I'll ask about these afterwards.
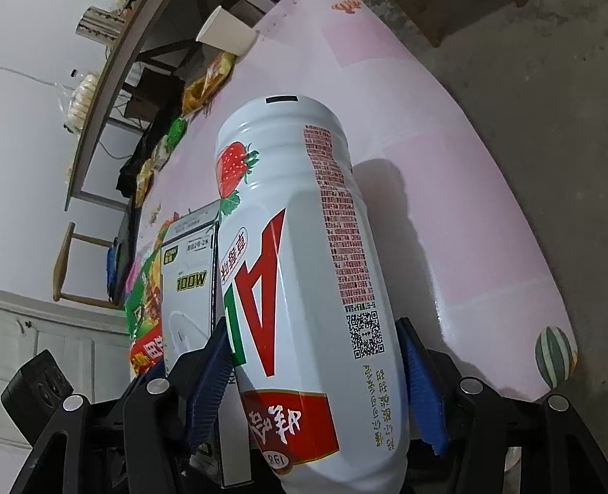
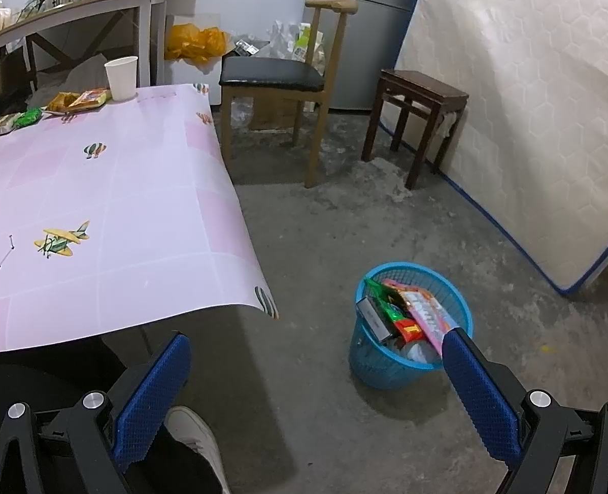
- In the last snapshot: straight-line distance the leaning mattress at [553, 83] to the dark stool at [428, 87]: 538 millimetres
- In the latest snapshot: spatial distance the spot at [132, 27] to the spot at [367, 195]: 1560 millimetres
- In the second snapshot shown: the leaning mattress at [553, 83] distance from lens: 782 millimetres
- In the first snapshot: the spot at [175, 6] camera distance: 1231 millimetres
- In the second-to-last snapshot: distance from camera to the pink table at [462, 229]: 134 millimetres
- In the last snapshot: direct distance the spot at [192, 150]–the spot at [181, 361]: 333 millimetres
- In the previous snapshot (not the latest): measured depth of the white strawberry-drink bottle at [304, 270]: 95 millimetres
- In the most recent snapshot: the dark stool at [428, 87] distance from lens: 1038 millimetres
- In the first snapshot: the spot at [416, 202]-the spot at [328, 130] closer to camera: the spot at [328, 130]
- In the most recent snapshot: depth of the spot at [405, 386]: 668 millimetres
